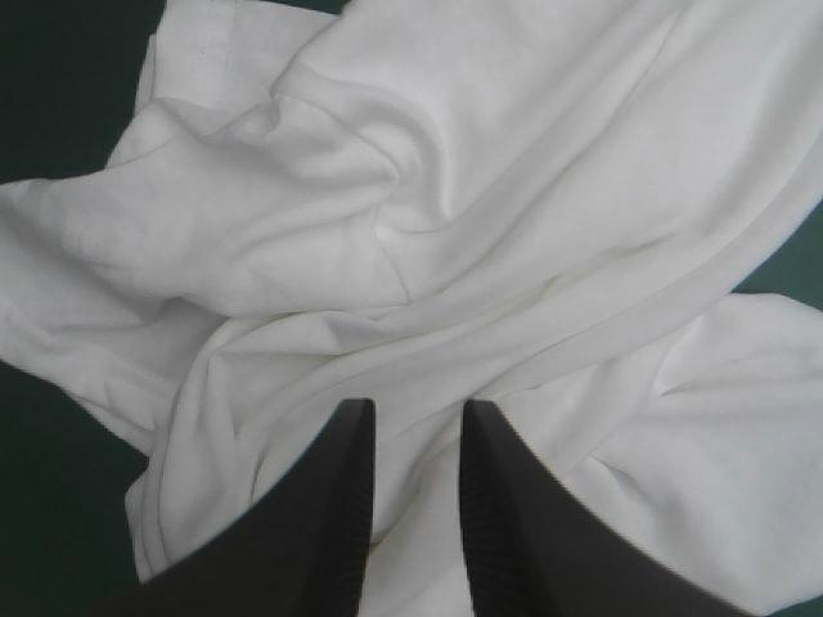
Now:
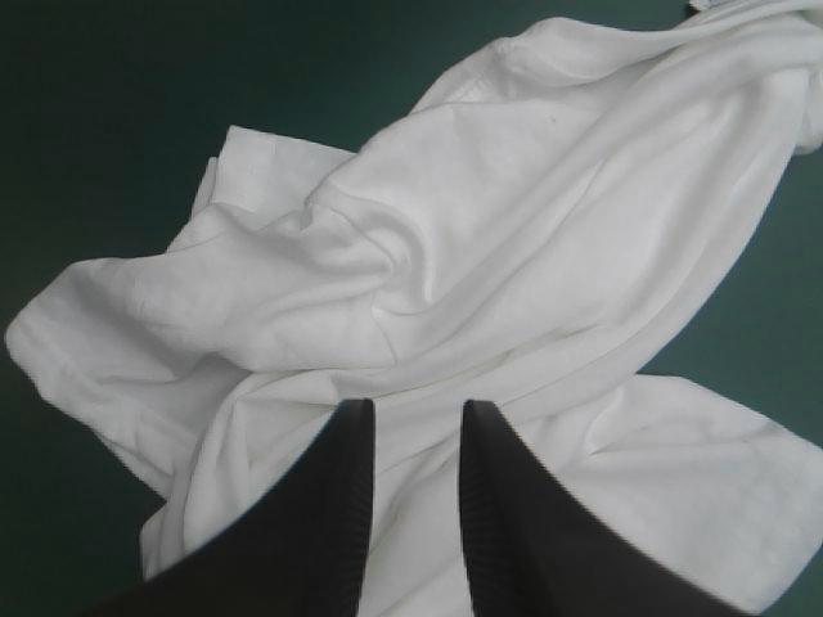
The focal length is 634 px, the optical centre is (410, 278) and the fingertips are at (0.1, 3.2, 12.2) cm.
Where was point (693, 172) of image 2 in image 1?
[810, 18]
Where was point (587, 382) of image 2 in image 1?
[659, 313]
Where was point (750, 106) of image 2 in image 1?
out of view
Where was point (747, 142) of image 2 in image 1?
out of view
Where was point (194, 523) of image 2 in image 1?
[174, 508]
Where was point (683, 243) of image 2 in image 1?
[795, 120]
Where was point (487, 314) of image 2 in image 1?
[526, 231]
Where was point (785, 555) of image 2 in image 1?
out of view
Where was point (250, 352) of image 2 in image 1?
[222, 296]
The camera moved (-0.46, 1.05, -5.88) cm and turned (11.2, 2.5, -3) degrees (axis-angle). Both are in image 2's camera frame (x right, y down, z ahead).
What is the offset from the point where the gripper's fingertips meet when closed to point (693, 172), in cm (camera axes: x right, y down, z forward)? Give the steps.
Match in image 1: (810, 18)
Lens distortion: small
With the camera's turn undone = (810, 18) rotated by (-11.2, -2.5, 3) degrees = (761, 177)
Disparity in x = 761 - 693 = 68 px
Pixels from centre = 761 - 410 = 351 px
Depth = (focal length × move right - pixels from centre × move ahead) / disparity = (634 × (-0.46) - 351 × (-5.88)) / 68 = (-291.64 - (-2063.88)) / 68 = 1772.24 / 68 = 26.1 cm
Right of the camera = (x - centre x) × depth / focal length = (693 - 410) × 26.1 / 634 = 11.7 cm
Down from the camera = (y - centre y) × depth / focal length = (172 - 278) × 26.1 / 634 = -4.4 cm
From the fingertips = (right, down, depth) - fingertips = (11.7, -4.4, 26.1) - (0.1, 3.2, 12.2) = (11.6, -7.6, 13.9) cm
Between the fingers? no
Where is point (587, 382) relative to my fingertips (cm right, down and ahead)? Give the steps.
Match in image 1: (659, 313)
Lens distortion: small
With the camera's turn undone = (659, 313) rotated by (-11.2, -2.5, 3) degrees = (630, 451)
Disparity in y = 451 - 382 = 69 px
Pixels from centre = 451 - 278 = 173 px
Depth = (focal length × move down - pixels from centre × move ahead) / disparity = (634 × 1.05 - 173 × (-5.88)) / 69 = (665.7 - (-1017.24)) / 69 = 1682.94 / 69 = 24.4 cm
Right of the camera = (x - centre x) × depth / focal length = (587 - 410) × 24.4 / 634 = 6.8 cm
Down from the camera = (y - centre y) × depth / focal length = (382 - 278) × 24.4 / 634 = 4.0 cm
From the fingertips = (right, down, depth) - fingertips = (6.8, 4.0, 24.4) - (0.1, 3.2, 12.2) = (6.7, 0.8, 12.2) cm
Between the fingers? no
